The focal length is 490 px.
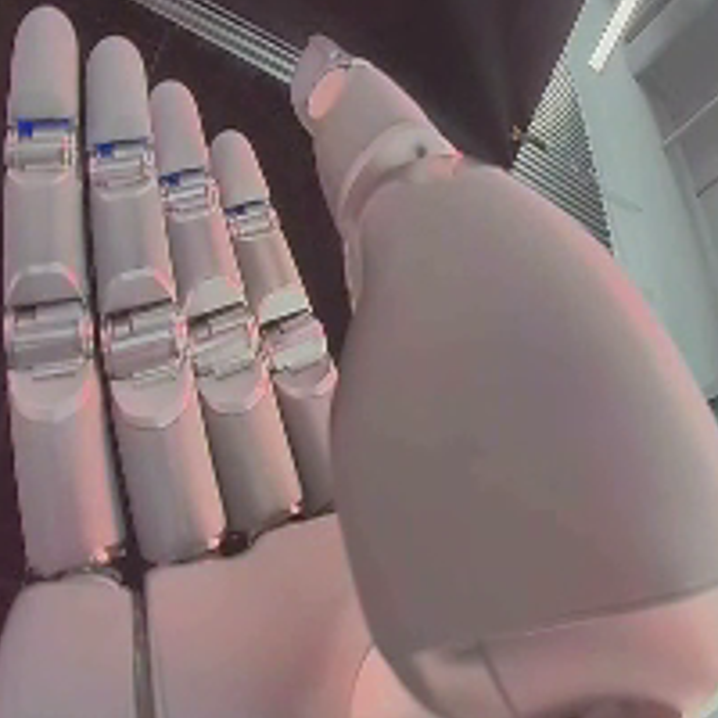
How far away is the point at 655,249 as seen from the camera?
1967mm

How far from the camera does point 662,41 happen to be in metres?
2.236

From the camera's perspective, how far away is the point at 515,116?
111.8 cm

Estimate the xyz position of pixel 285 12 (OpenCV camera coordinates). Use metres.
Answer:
(-0.161, -0.560, 0.875)

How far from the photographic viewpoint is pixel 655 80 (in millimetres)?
2322

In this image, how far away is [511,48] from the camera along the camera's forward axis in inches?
38.83

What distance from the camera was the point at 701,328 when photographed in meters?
2.066

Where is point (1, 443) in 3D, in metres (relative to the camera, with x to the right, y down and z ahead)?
(-0.537, 0.128, 0.634)

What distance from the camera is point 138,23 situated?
79.7 cm

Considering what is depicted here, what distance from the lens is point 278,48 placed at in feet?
3.069

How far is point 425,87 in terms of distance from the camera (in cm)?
102.6

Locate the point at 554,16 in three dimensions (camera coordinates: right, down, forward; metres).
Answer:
(0.459, -0.627, 0.942)
